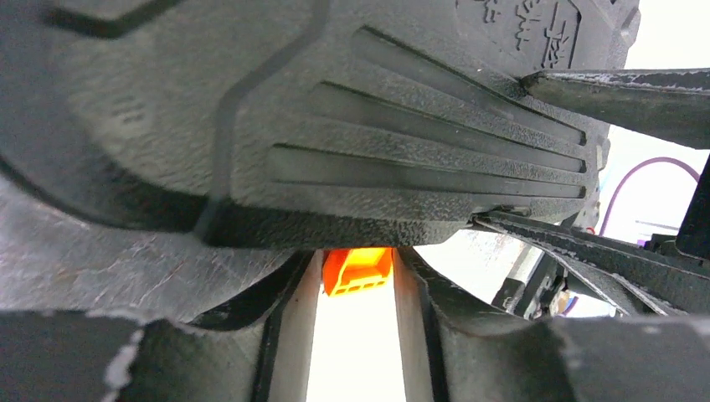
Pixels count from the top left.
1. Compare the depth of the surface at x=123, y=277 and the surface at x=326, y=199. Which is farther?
The surface at x=123, y=277
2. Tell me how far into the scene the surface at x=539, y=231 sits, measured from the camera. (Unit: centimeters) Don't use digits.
Eleven centimetres
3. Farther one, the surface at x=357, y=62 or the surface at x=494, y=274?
The surface at x=494, y=274
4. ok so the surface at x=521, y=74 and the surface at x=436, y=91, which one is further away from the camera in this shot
The surface at x=521, y=74
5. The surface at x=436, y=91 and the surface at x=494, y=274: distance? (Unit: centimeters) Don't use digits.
Twenty-three centimetres
